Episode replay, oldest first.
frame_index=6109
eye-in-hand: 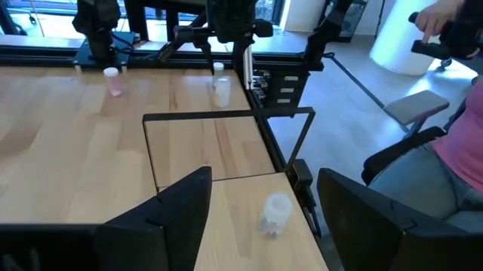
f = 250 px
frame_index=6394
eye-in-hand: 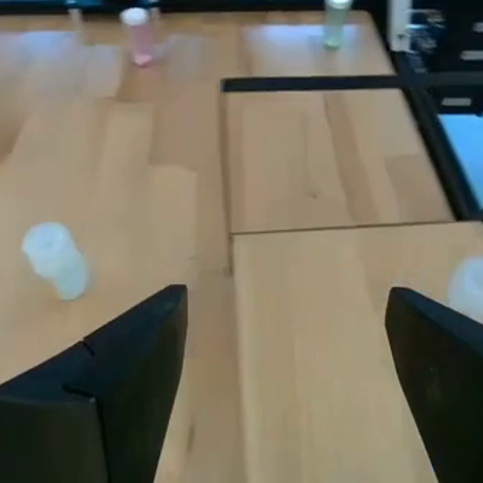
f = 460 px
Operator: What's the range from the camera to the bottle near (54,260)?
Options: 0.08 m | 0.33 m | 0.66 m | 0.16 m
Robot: 0.33 m
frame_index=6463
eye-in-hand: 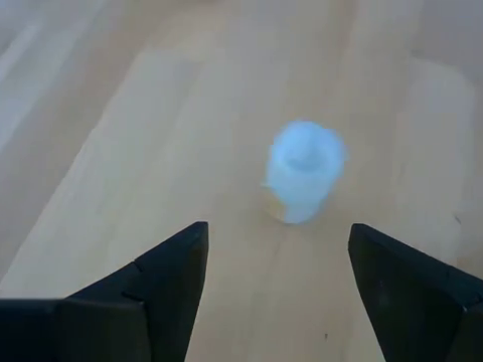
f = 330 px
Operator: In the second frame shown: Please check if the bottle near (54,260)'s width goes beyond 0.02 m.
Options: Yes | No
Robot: Yes
